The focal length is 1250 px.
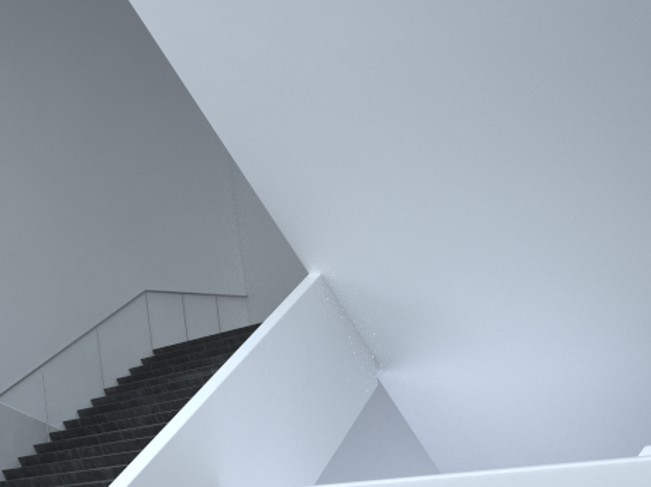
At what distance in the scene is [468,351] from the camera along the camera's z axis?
1631 centimetres

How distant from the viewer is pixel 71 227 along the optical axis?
21.4 meters

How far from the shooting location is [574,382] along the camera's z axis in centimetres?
1553

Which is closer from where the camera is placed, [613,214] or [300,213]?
[613,214]

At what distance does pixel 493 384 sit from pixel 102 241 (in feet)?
27.4

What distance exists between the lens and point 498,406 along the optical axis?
17.2m

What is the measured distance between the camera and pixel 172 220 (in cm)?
2400

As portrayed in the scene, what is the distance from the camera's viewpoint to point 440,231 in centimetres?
1418

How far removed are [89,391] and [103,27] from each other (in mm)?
7014

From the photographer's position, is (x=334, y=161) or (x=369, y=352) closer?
(x=334, y=161)

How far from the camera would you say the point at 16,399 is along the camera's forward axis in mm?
19367

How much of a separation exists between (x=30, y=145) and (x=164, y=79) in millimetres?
4515

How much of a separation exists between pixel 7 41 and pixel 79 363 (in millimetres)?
5596

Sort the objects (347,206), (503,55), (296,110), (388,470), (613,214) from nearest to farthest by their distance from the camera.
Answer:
1. (503,55)
2. (613,214)
3. (296,110)
4. (347,206)
5. (388,470)

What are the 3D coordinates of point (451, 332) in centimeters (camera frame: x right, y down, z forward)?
(160, 115, 1611)

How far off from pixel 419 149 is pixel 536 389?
4596mm

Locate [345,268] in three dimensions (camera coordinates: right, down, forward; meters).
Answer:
(0.25, 0.32, 16.12)

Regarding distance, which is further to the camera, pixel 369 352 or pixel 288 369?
pixel 369 352

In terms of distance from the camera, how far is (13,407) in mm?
19265

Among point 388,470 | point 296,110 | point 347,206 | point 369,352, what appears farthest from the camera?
point 388,470

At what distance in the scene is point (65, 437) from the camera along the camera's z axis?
19.5 m

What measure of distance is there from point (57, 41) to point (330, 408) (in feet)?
31.5

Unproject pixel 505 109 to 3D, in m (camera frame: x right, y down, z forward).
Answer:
(1.64, -1.23, 11.77)
